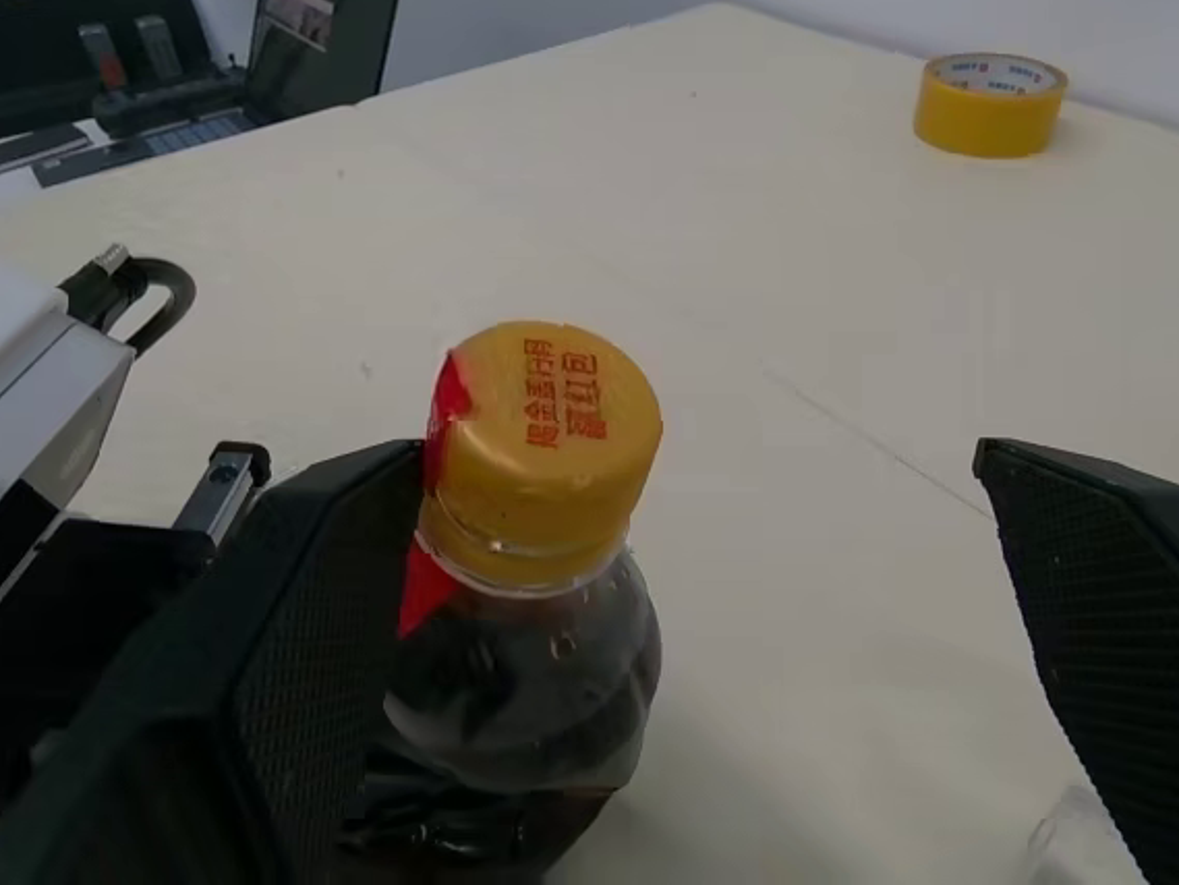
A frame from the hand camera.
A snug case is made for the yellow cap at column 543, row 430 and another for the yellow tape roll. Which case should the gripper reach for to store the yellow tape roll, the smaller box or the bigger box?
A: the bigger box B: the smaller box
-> A
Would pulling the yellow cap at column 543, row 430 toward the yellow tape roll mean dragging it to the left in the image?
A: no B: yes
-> A
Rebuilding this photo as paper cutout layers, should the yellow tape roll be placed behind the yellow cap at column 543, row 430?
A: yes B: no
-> A
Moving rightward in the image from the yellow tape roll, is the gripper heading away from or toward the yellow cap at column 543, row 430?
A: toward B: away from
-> B
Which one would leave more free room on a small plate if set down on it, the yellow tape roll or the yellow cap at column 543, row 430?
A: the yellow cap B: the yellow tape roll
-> A
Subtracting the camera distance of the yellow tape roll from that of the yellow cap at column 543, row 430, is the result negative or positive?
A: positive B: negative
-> B
